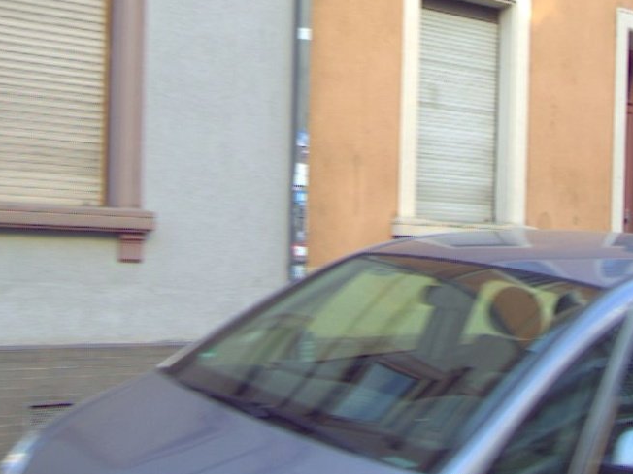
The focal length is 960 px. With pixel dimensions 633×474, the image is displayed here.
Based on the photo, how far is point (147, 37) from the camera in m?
6.17

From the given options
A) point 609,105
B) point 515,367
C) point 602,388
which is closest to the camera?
point 515,367

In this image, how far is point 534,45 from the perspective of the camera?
8.44 metres

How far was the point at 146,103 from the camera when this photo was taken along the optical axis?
20.3 ft

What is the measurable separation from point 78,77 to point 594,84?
4.88 m

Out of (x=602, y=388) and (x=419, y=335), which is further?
(x=419, y=335)

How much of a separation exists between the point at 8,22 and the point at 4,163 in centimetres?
83

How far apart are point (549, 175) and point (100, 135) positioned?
13.7 feet

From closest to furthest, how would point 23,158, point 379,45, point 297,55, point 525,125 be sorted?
point 23,158 < point 297,55 < point 379,45 < point 525,125

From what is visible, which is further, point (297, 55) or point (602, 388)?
point (297, 55)

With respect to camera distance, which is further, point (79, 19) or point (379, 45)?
point (379, 45)

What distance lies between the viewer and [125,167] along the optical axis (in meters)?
6.05

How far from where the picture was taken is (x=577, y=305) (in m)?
2.72

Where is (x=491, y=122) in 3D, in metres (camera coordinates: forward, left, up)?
(8.27, -1.45, 0.92)

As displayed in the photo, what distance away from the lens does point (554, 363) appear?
8.13 feet

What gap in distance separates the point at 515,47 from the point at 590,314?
5.80m

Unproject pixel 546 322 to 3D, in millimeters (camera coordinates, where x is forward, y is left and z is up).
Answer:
(2671, -617, -224)

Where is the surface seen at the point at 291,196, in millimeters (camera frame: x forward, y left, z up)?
(6746, 184, 271)

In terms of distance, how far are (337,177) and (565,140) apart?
2.56 metres

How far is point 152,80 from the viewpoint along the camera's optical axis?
6.16 meters

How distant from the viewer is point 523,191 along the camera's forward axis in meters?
8.31

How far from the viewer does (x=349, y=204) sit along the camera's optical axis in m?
7.16

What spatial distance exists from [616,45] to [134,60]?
192 inches
